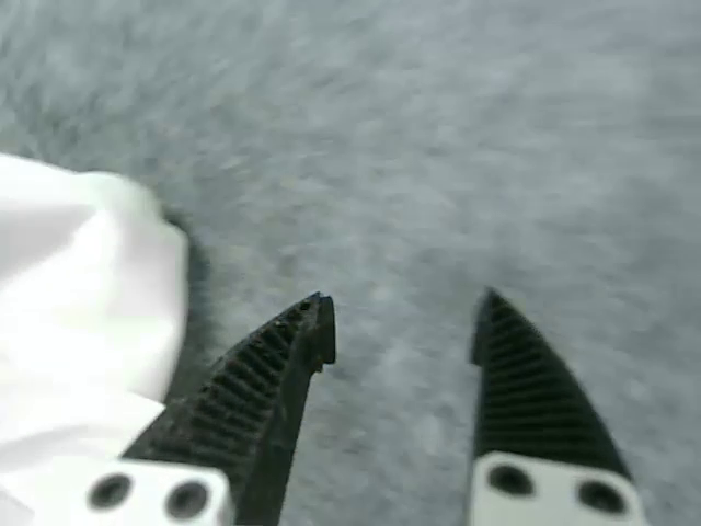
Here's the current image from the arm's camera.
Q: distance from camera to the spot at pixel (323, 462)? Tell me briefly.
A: Its depth is about 17.9 centimeters.
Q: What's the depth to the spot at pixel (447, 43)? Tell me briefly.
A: Roughly 15.0 centimeters.
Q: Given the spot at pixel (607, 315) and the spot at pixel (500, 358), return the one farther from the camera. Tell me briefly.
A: My answer is the spot at pixel (607, 315).
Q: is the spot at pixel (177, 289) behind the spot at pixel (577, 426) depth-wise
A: yes
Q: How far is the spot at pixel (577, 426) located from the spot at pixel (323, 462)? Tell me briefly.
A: Roughly 11.4 centimeters in a straight line.
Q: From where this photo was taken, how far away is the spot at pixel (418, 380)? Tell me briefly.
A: It's about 17.1 centimeters away.
